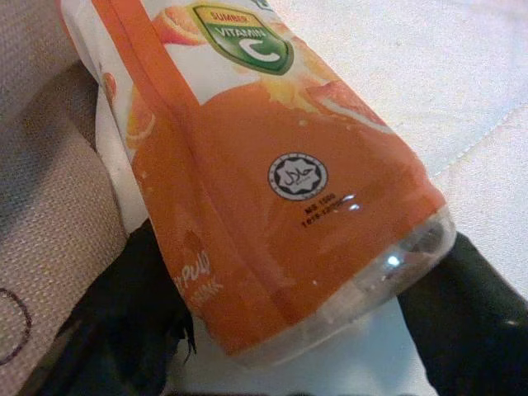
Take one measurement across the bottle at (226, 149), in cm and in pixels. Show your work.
Real span ≈ 5.5 cm
Endpoints: (145, 201), (339, 78)
Span in the image = sqrt((339 - 145)^2 + (201 - 78)^2) = 230 px
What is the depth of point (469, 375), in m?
0.06
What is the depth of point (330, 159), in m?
0.06
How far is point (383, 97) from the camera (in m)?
0.12
